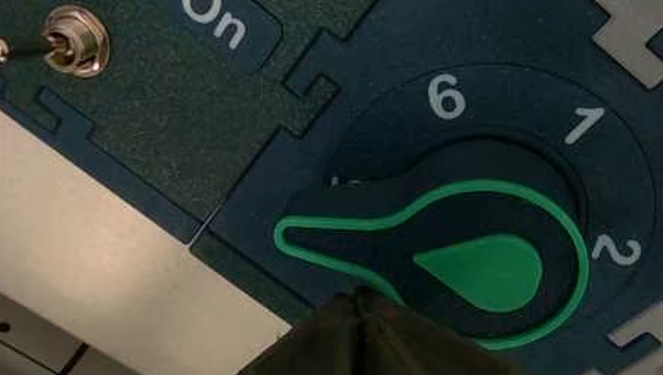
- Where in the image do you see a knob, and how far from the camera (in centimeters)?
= <465, 260>, 12.8 cm
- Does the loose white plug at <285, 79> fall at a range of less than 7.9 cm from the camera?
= Not in frame.
